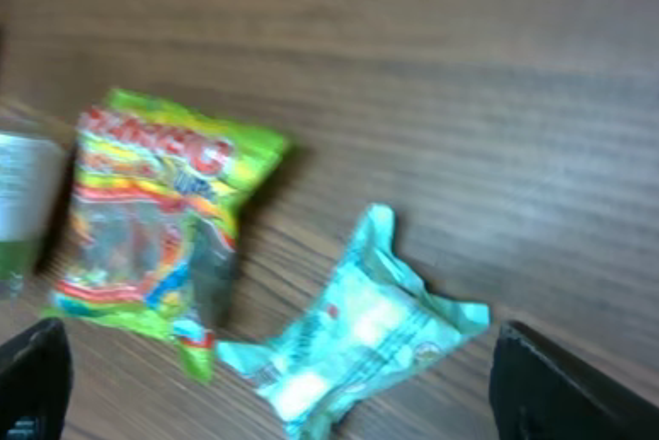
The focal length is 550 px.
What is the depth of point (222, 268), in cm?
29.9
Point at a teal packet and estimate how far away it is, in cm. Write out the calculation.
Pixel: (378, 328)
Edges: (274, 408), (417, 277)
Apparent span = √((417 − 274)² + (408 − 277)²) = 194 px
Actual span ≈ 8.8 cm
Distance from the camera = focal length × actual span ÷ apparent span = 550 × 8.8 ÷ 194 = 24.9 cm
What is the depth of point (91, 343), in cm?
35.4
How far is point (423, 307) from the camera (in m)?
0.24
